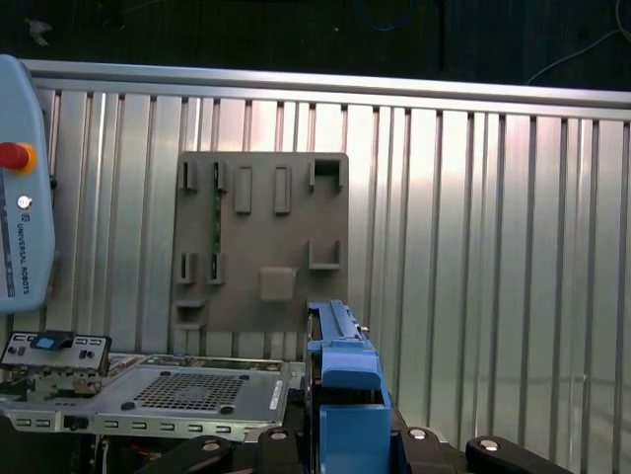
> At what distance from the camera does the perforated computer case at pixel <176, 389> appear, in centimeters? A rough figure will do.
The depth is 36 cm.
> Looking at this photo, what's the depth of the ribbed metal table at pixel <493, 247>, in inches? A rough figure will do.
That's 19 in.
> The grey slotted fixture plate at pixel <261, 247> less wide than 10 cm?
no
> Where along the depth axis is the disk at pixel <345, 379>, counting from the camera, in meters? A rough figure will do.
It's roughly 0.12 m from the lens.
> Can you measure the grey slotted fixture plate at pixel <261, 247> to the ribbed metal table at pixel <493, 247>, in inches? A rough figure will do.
Estimated: 11 in.
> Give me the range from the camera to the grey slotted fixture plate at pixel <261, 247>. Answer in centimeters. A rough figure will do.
The depth is 47 cm.
